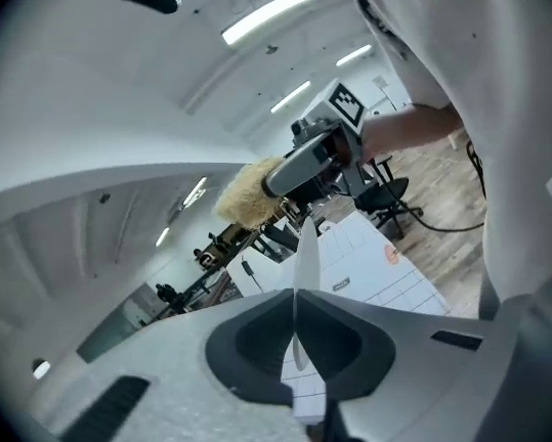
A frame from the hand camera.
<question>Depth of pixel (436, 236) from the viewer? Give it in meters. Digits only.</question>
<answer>1.11</answer>
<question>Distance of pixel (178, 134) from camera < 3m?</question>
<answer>yes</answer>
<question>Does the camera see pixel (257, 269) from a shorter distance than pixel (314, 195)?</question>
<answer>no</answer>
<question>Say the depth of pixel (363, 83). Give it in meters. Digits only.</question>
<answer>3.28</answer>
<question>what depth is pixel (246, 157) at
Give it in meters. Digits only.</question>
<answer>3.69</answer>
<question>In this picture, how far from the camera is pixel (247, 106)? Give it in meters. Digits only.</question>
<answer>3.44</answer>
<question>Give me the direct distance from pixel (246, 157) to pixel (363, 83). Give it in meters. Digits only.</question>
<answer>4.29</answer>
